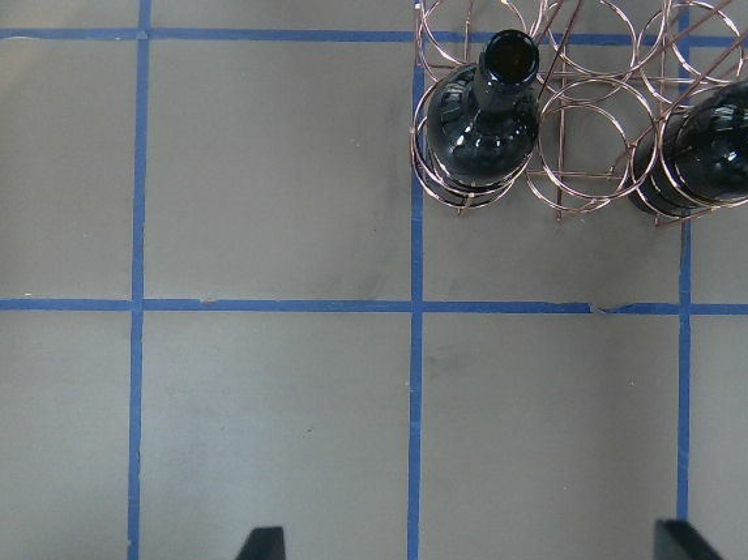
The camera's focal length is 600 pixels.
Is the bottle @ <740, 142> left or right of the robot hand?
right

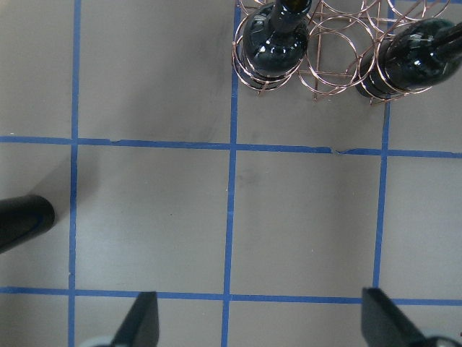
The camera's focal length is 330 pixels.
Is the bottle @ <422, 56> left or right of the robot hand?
right

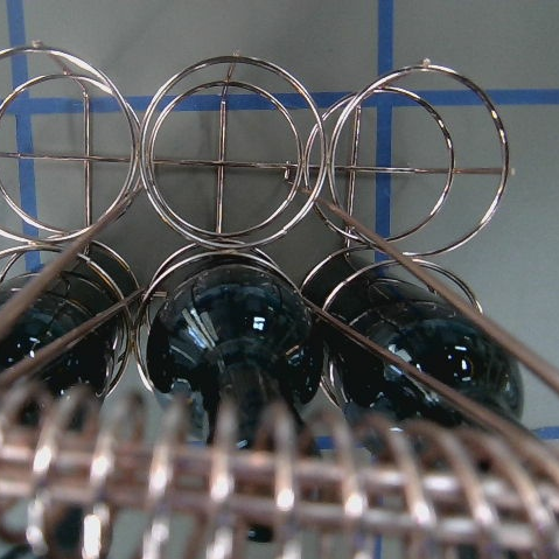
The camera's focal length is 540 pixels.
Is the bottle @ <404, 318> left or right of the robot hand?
right

